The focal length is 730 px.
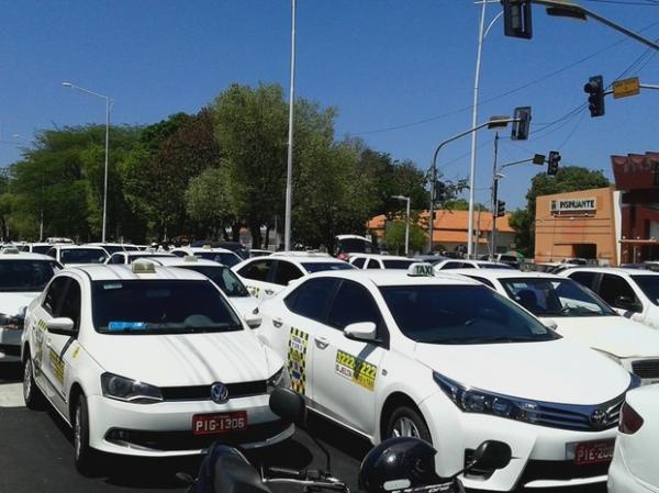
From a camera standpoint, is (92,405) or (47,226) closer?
(92,405)

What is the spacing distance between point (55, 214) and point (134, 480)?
63242 mm

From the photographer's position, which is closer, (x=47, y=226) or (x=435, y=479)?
(x=435, y=479)

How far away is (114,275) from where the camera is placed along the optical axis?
6793 millimetres

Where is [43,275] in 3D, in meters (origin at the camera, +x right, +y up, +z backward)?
(-4.42, -0.44, -11.33)

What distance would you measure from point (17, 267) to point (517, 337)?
8249 millimetres

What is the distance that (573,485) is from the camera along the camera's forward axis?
4594 millimetres

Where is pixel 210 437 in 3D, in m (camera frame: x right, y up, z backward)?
(-0.84, -1.34, -5.16)

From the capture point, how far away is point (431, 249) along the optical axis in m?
32.5

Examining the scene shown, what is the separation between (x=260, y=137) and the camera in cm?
3484

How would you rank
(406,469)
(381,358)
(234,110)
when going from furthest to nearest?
(234,110) → (381,358) → (406,469)

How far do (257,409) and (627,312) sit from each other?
6.29 metres

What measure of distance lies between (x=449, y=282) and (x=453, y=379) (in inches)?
70.5

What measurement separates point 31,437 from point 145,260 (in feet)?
6.31

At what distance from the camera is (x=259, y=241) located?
41.2 m

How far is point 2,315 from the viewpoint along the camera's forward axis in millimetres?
9133

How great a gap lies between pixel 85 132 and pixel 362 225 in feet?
91.8

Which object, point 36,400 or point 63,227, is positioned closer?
point 36,400

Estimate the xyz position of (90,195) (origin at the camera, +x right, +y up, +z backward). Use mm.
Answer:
(-19845, 4197, -60938)

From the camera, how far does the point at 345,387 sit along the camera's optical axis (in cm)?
599

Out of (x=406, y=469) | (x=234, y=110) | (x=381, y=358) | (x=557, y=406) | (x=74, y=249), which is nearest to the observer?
(x=406, y=469)

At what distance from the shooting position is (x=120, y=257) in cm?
1748

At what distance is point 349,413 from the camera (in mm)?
5902
